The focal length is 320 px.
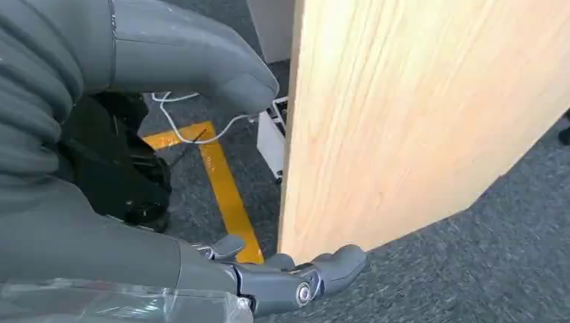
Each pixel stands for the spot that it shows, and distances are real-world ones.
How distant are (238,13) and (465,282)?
4.539ft

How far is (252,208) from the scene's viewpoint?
0.894 metres

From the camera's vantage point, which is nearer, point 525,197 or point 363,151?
point 363,151

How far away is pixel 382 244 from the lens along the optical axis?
0.814m

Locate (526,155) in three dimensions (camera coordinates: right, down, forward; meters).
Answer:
(0.777, -0.020, 1.045)

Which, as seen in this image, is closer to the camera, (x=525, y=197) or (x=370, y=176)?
(x=370, y=176)

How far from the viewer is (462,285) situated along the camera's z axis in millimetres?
760

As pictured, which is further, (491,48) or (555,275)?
(555,275)

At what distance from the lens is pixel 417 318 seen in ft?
2.314

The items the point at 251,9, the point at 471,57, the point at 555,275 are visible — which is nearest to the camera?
the point at 471,57

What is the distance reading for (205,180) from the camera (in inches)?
36.53

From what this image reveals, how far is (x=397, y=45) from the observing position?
315 mm

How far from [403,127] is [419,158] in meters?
0.116

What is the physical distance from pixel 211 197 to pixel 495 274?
0.751 meters

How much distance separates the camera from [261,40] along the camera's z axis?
3.972ft

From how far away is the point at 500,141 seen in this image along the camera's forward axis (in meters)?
0.615

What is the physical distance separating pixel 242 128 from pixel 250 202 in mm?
278

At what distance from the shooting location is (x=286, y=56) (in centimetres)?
128.8

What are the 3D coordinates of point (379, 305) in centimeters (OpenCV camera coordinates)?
(21.1, 32.4, 71.8)

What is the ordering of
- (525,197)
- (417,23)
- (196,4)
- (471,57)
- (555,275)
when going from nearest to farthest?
(417,23), (471,57), (555,275), (525,197), (196,4)

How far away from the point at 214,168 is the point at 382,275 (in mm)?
542

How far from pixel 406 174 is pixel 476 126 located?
132 mm

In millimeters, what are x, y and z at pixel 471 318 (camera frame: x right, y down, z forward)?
(419, 351, 715)
